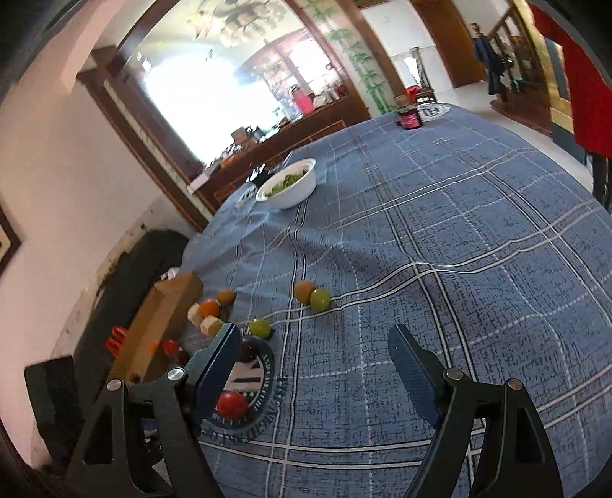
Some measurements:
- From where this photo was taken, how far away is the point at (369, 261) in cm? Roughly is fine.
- 25 cm.
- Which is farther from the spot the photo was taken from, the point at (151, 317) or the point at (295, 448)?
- The point at (151, 317).
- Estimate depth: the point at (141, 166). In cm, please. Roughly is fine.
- 138 cm.
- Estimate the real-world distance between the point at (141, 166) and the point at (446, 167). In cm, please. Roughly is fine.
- 200 cm.
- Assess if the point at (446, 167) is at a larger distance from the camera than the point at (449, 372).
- Yes.
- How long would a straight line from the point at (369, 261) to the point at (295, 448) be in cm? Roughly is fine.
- 20 cm.
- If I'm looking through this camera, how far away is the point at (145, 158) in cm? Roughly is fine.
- 134 cm.
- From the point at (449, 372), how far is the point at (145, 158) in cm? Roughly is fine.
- 204 cm.
